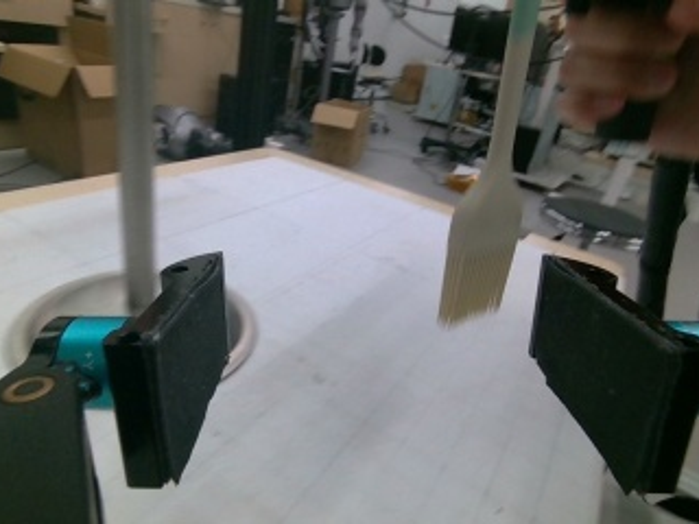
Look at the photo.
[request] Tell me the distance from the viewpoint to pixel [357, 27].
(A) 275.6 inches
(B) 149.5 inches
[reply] (B)
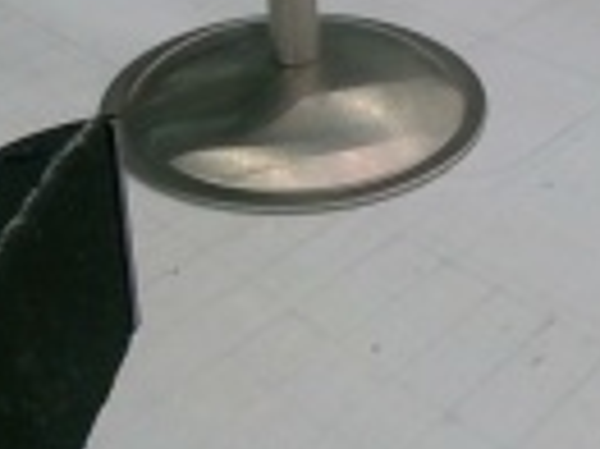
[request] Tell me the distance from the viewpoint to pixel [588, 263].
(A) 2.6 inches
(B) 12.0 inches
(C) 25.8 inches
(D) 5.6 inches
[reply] (B)
